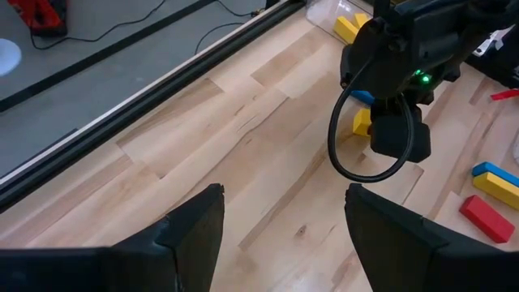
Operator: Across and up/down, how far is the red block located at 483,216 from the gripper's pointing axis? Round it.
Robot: right: 0.29 meters, down: 0.15 meters
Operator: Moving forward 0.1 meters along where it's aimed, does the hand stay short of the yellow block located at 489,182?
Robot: yes
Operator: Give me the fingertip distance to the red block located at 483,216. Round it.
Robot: around 0.39 meters
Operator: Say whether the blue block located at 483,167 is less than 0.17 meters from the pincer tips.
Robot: no
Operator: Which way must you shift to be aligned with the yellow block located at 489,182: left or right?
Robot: right
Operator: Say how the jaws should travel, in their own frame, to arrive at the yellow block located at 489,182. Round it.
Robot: right: 0.31 meters, down: 0.12 meters, forward: 0.24 meters
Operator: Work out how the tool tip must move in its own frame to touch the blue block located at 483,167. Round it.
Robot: right: 0.32 meters, down: 0.10 meters, forward: 0.25 meters
